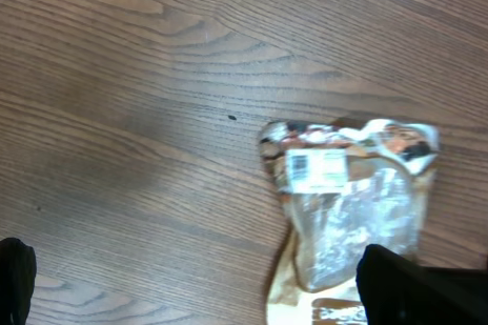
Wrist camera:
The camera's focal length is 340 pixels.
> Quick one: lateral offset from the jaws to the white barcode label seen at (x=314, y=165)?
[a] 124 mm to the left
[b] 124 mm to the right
[b] 124 mm to the right
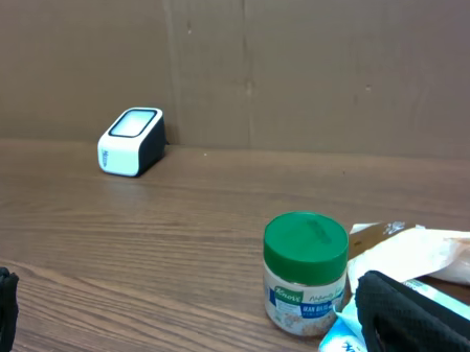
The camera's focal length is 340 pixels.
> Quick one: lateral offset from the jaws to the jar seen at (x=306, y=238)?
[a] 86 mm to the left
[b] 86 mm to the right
[b] 86 mm to the right
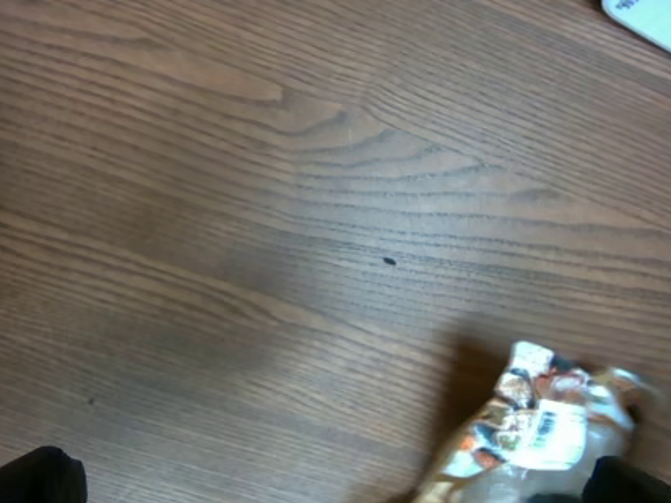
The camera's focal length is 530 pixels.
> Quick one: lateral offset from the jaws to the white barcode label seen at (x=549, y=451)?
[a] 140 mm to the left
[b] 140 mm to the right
[b] 140 mm to the right
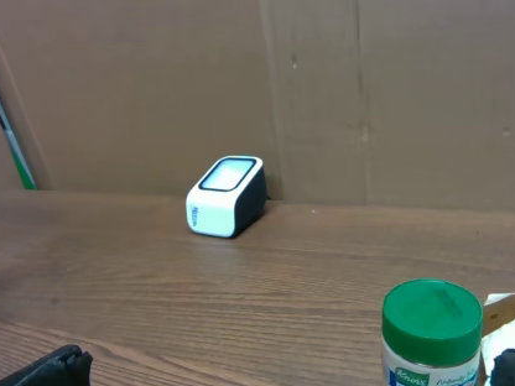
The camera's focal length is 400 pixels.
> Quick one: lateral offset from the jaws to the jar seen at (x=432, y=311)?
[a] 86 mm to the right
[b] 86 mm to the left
[a] 86 mm to the right
